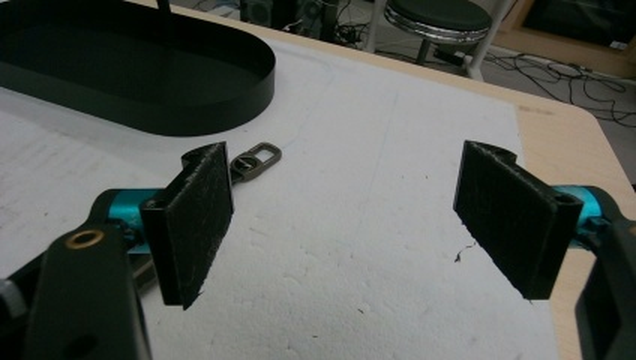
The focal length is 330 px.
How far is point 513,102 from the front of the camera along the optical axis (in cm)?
36.4

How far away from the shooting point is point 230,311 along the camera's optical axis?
17.0cm

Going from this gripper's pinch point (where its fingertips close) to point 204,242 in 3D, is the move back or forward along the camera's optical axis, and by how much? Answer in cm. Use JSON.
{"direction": "back", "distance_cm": 2.3}

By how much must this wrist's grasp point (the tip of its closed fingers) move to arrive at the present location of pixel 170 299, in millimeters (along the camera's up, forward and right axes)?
(-21, -37, -43)

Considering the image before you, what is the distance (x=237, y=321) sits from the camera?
0.166 metres

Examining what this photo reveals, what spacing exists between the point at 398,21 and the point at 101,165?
93.8 centimetres

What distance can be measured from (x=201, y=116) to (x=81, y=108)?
10.6cm

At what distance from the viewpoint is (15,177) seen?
0.216 metres

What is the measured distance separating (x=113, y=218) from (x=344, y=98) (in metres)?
0.276

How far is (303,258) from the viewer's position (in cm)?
19.5

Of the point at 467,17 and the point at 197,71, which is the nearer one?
the point at 197,71

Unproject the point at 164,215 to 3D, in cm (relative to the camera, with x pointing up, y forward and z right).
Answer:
(-0.8, 7.1, -3.3)

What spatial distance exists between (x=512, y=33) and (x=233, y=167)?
8.266ft

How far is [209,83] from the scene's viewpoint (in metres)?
0.320

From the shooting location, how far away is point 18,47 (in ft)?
1.079

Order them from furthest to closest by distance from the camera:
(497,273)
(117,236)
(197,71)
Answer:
1. (197,71)
2. (497,273)
3. (117,236)

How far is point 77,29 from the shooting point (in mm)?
368

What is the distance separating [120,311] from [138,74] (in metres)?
0.331

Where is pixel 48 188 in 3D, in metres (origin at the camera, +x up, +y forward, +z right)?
(-0.006, 0.213, -0.177)

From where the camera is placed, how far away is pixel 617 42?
6.516ft

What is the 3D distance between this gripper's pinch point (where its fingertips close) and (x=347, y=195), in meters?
0.123

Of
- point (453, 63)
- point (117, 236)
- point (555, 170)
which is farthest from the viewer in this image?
point (453, 63)

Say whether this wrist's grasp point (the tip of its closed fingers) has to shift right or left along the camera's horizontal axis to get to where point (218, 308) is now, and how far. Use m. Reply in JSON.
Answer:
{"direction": "left", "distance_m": 0.061}

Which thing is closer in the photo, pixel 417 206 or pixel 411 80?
pixel 417 206

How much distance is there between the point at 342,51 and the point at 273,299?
0.337m

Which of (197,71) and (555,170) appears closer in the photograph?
(555,170)

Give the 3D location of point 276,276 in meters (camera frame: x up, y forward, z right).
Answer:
(-0.055, 0.186, -0.023)
